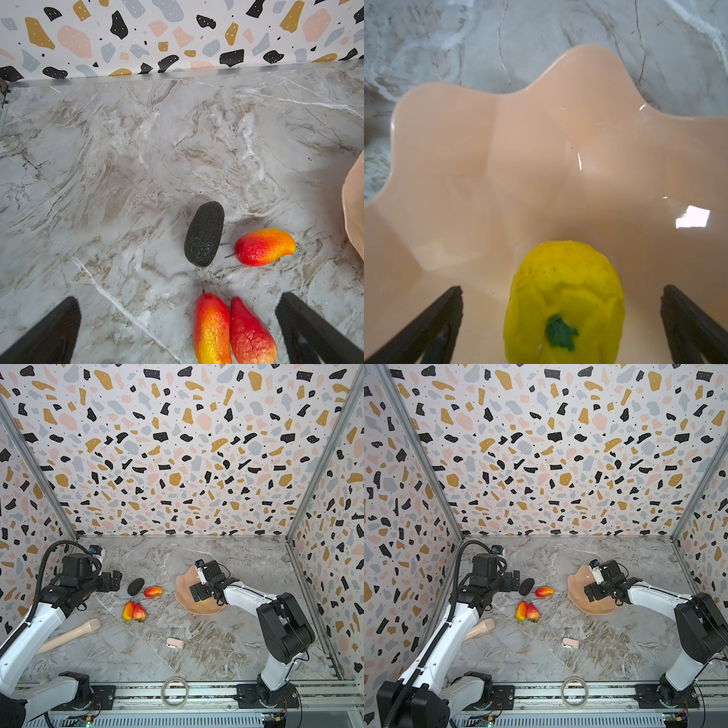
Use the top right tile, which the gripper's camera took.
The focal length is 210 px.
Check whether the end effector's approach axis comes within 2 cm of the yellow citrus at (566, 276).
Yes

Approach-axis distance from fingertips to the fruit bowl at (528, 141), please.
It's 7.2 cm.

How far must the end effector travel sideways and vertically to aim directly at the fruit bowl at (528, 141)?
I'd say 2.2 cm left and 4.6 cm up.

